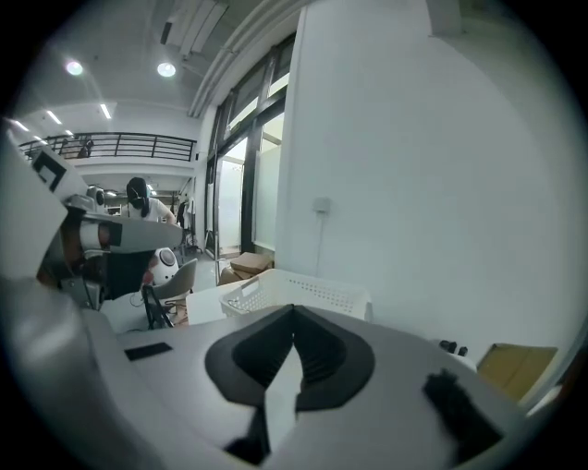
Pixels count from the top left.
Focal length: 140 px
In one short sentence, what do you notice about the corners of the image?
The corners are dark, as is common with a wide fisheye lens.
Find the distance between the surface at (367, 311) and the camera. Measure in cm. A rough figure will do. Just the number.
30
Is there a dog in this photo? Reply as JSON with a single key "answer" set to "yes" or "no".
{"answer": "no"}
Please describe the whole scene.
A wide-angle view looks past a dark gripper toward a white plastic basket with holes in its sides, set near a plain white wall. On the left are parts of white robotic equipment and a person in the background, with tall dark-framed windows or doors and a railed upper level beyond. Ceiling lights are on overhead.
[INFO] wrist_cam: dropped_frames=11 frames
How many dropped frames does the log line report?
The log line reports 11 dropped frames.
